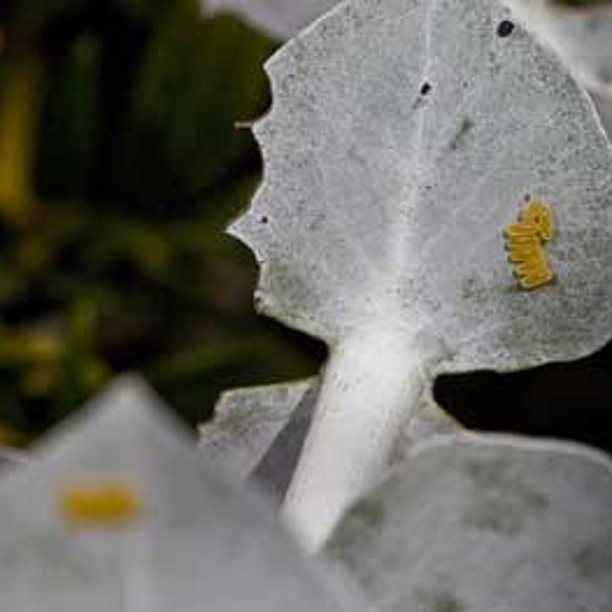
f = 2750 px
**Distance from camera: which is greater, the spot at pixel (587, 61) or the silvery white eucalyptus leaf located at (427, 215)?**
Looks like the spot at pixel (587, 61).

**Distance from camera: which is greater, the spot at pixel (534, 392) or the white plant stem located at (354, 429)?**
Looks like the spot at pixel (534, 392).

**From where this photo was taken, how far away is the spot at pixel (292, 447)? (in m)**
The depth is 0.229 meters.

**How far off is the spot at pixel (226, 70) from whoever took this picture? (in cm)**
Looks like 32.0 centimeters.

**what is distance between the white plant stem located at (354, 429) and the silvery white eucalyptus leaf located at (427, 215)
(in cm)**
My estimate is 1.9 centimeters.

